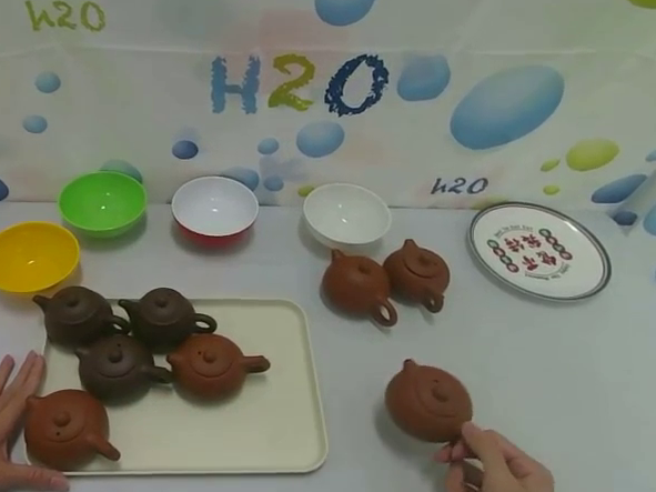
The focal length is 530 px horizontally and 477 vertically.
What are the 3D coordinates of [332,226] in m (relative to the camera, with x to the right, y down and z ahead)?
(0.003, -0.028, 0.715)

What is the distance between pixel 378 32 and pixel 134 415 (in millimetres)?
509

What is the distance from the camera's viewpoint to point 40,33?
1.603 feet

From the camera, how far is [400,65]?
0.614 meters

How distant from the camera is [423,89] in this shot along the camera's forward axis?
64.8cm

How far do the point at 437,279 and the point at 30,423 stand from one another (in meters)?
0.492

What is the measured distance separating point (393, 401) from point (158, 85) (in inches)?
17.58

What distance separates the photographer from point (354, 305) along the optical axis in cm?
65.8

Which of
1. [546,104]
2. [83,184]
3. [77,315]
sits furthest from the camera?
[546,104]

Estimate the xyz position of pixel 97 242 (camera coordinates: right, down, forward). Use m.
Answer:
(-0.305, -0.005, 0.665)

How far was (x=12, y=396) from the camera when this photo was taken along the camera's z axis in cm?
48.1

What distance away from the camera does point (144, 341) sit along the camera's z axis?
1.780 ft

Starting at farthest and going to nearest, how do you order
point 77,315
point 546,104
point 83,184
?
point 546,104 > point 83,184 > point 77,315

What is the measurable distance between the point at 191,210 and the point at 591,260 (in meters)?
0.542

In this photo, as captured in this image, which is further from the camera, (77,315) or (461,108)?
(461,108)

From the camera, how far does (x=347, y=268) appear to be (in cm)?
65.3

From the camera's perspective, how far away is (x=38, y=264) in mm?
573

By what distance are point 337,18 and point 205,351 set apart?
0.396m

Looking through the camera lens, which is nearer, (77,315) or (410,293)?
(77,315)

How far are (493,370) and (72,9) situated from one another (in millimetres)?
637

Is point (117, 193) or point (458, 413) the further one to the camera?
point (117, 193)

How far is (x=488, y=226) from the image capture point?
81.7cm

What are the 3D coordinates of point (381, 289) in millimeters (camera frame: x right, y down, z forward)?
(59, 57, 655)
